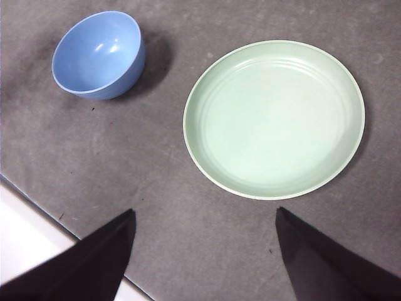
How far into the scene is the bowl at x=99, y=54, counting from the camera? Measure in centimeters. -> 45.1
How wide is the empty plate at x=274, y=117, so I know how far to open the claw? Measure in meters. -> 0.203
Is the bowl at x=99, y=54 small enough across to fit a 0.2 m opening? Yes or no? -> yes
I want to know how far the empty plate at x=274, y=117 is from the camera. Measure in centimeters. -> 34.6
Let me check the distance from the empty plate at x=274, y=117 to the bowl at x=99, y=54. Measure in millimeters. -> 295
